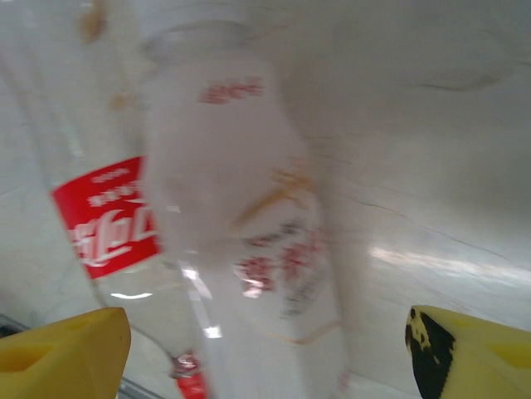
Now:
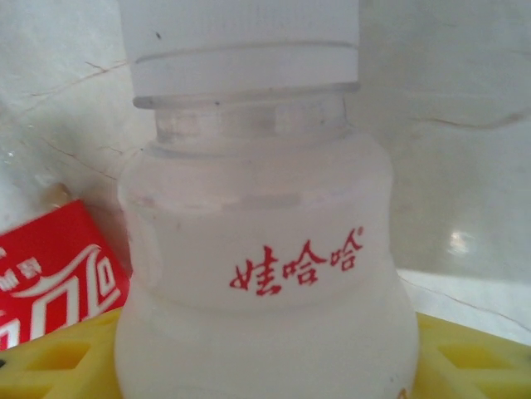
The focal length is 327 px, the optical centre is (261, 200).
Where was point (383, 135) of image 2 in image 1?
[392, 98]
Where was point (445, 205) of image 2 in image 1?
[442, 153]
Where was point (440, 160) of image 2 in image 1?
[436, 116]
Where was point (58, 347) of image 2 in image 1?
on the gripper
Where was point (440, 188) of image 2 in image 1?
[437, 139]
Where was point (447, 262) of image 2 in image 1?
[447, 203]
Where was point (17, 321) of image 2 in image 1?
[127, 217]
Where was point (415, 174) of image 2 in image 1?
[417, 128]
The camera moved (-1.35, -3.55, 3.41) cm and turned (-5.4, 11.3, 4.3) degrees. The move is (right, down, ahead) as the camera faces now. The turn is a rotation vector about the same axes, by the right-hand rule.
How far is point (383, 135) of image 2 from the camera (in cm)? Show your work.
In image 1: (392, 98)
Lens distortion: small
Corrected for the turn = (392, 98) rotated by (5.4, -11.3, -4.3) degrees = (316, 63)
Parallax in y = 63 - 135 = -72 px
Pixels from centre = 63 - 200 = -137 px
Depth = (focal length · move down - pixels from centre · move ahead) / parallax = (327 · (-3.55) - (-137) · 3.41) / (-72) = (-1160.85 - (-467.17)) / (-72) = -693.68 / (-72) = 9.6 cm
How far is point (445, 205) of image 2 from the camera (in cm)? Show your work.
In image 1: (442, 153)
Lens distortion: small
Corrected for the turn = (442, 153) rotated by (5.4, -11.3, -4.3) degrees = (363, 116)
Parallax in y = 116 - 205 = -89 px
Pixels from centre = 116 - 200 = -84 px
Depth = (focal length · move down - pixels from centre · move ahead) / parallax = (327 · (-3.55) - (-84) · 3.41) / (-89) = (-1160.85 - (-286.44)) / (-89) = -874.41 / (-89) = 9.8 cm
